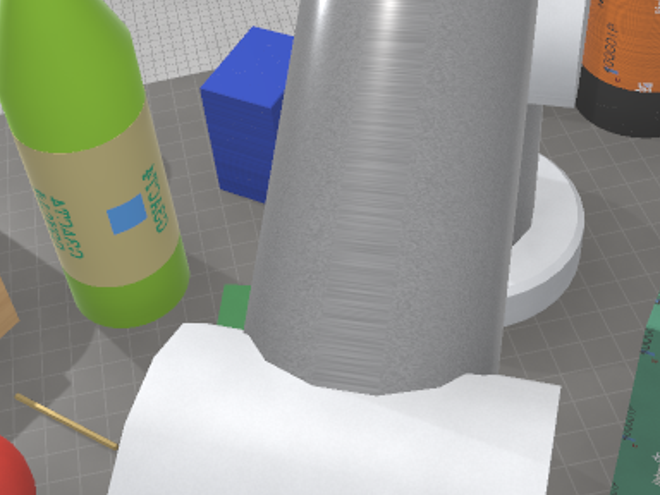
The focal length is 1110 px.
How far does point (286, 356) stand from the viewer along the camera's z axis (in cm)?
32.1

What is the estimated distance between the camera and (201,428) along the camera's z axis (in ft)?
1.001

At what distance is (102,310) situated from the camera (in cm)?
66.6

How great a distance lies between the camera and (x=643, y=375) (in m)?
0.461

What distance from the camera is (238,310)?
0.631 metres

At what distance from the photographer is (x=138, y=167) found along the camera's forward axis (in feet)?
1.954

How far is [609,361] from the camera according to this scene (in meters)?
0.640

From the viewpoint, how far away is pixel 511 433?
0.980ft

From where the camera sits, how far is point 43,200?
60.3cm
